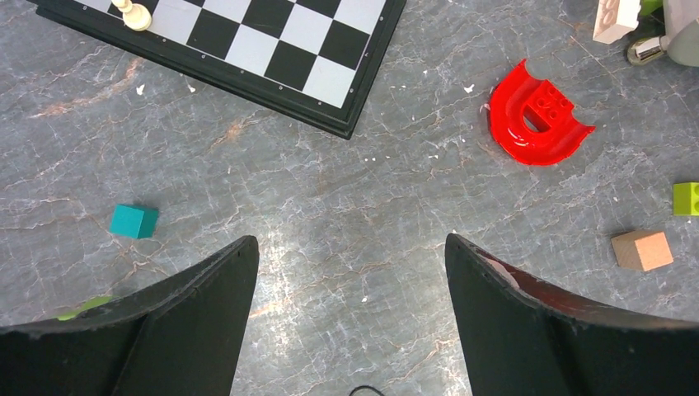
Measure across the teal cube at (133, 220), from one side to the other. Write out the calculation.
Real size ≈ 2.8 cm
Edges: (131, 238), (136, 205)
Apparent size = √((136 − 131)² + (238 − 205)²) = 33 px
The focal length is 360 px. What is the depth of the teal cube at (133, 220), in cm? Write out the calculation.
Depth = focal length × real size ÷ apparent size = 360 × 2.8 ÷ 33 = 30.5 cm
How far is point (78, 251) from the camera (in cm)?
32.2
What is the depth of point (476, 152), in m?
0.35
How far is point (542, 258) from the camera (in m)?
0.34
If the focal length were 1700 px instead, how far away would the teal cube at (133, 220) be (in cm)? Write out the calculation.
Depth = focal length × real size ÷ apparent size = 1700 × 2.8 ÷ 33 = 144.2 cm
